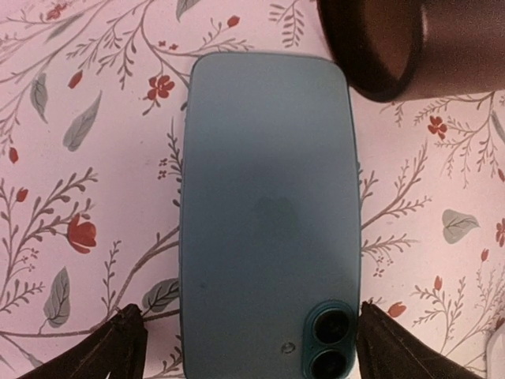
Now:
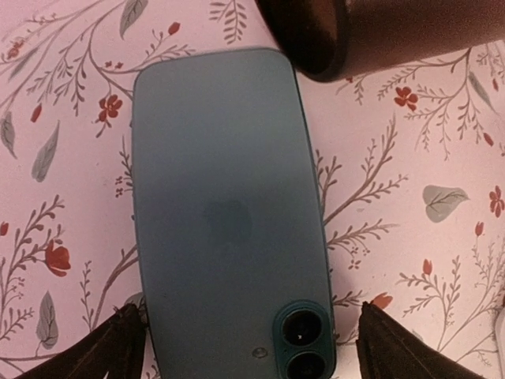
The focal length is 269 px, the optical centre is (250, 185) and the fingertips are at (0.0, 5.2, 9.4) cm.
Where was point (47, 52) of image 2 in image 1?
[93, 20]
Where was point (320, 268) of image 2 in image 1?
[352, 272]
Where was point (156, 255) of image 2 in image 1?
[199, 242]
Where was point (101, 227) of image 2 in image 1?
[137, 208]
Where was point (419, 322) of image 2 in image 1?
[425, 333]
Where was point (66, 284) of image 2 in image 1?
[88, 262]
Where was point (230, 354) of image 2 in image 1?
[257, 346]
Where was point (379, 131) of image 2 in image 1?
[413, 153]
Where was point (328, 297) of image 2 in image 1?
[357, 300]
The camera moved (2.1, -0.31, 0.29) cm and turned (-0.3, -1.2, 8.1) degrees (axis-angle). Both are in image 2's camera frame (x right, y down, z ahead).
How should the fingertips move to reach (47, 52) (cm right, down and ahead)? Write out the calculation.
Match in image 1: (93, 20)
Lens distortion: too large to triangulate
Depth ~ 11.7 cm
Right of the camera ~ -12.2 cm
Down from the camera ~ -8.1 cm
Offset = (right, down, depth) - fingertips = (-12.2, -8.1, 11.7) - (0.0, 5.2, 9.4) = (-12.2, -13.3, 2.3) cm
Would closing now pinch that exact spot? no
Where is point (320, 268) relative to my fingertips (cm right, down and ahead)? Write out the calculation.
Match in image 1: (352, 272)
Lens distortion: too large to triangulate
Depth ~ 9.7 cm
Right of the camera ~ 2.7 cm
Down from the camera ~ 3.1 cm
Offset = (right, down, depth) - fingertips = (2.7, 3.1, 9.7) - (0.0, 5.2, 9.4) = (2.7, -2.1, 0.3) cm
Would closing now pinch that exact spot? maybe
